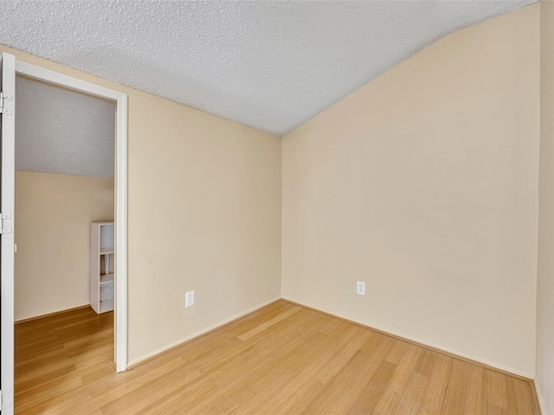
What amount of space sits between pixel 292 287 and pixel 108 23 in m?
2.53

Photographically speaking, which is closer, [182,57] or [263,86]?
[182,57]

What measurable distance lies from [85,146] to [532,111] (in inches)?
130

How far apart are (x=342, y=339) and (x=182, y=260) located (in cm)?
142

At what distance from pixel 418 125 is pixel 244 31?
4.68ft

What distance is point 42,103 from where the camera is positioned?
1.69 meters

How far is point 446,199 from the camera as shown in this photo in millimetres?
1806

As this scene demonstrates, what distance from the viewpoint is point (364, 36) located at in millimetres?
1652

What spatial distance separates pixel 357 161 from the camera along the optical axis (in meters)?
2.26

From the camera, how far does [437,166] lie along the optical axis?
1.85 m

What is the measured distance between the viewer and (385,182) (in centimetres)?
208

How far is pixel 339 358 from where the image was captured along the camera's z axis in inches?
70.0

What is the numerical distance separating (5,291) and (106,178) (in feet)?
6.27

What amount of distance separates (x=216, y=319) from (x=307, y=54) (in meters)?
2.20

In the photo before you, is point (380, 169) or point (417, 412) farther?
point (380, 169)

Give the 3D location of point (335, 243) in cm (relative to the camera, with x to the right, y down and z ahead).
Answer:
(56, 34, 240)

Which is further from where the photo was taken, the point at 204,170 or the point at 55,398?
the point at 204,170

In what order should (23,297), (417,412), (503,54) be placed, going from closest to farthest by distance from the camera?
(417,412) < (503,54) < (23,297)

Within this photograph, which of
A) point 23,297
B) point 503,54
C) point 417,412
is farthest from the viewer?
point 23,297

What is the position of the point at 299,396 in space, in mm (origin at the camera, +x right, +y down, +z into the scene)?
(133, 1077, 1433)

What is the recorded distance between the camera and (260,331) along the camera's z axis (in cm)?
215

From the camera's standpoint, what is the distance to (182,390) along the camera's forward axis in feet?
4.84

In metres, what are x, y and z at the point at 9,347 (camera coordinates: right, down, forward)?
(-1.27, 0.66, 1.23)
